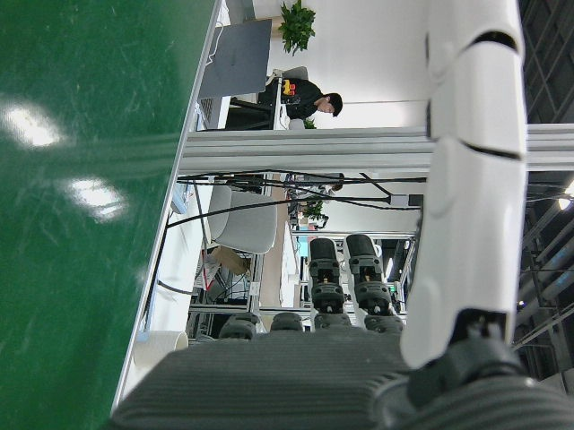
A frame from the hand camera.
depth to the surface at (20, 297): 21 cm
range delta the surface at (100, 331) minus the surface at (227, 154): -31 cm
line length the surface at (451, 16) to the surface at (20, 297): 24 cm
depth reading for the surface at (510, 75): 16 cm
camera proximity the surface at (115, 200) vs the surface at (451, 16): the surface at (451, 16)
